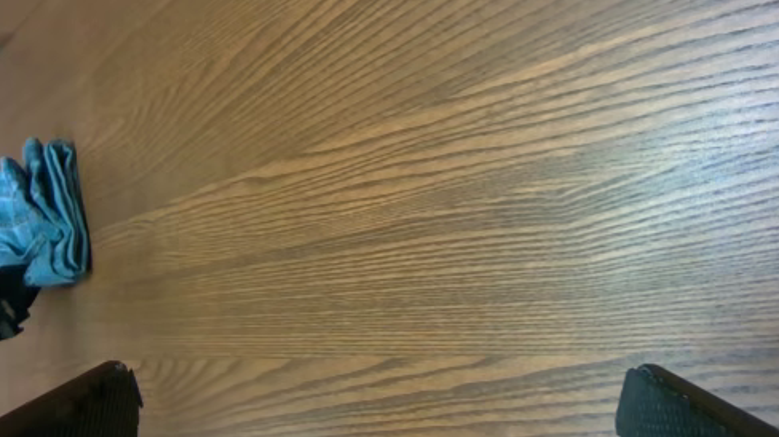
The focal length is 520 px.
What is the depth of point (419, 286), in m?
0.347
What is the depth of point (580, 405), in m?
0.280
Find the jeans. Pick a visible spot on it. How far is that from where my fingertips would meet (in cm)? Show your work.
Where the fingertips would meet: at (377, 391), depth ~ 9.5 cm
Jeans: at (29, 230), depth ~ 65.5 cm
Ahead = object depth - fingertip depth = 65.5 - 9.5 = 56.0 cm
Right of the fingertips ~ -44.5 cm
Down from the fingertips ~ 0.2 cm
Distance = sqrt(ahead**2 + right**2 + down**2) = sqrt(56.0**2 + (-44.5)**2 + 0.2**2) = 71.5 cm
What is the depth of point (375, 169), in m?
0.370
